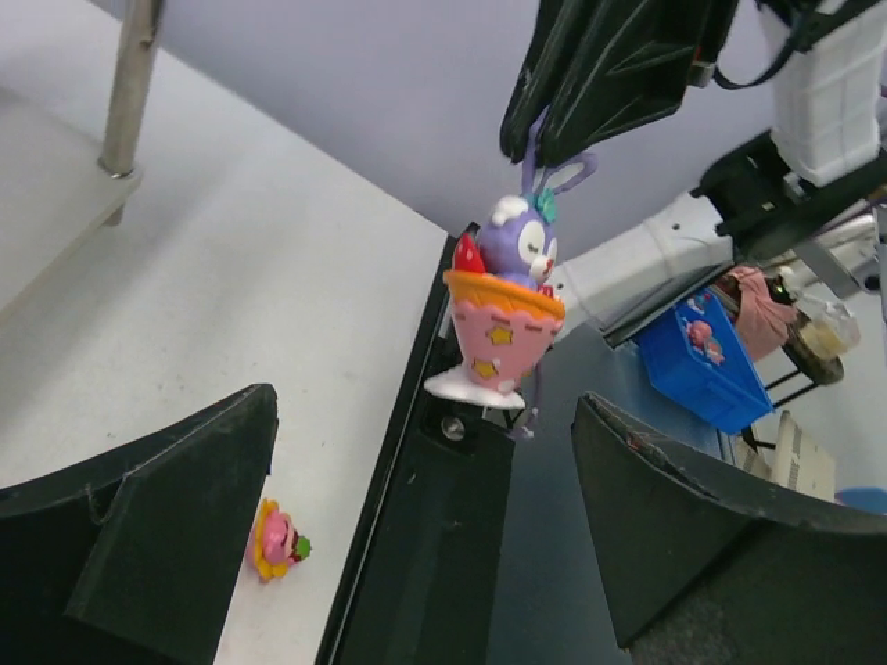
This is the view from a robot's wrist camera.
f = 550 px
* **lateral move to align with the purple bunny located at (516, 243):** Right: 3.1 cm.
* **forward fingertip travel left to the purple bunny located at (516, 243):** 6.7 cm.
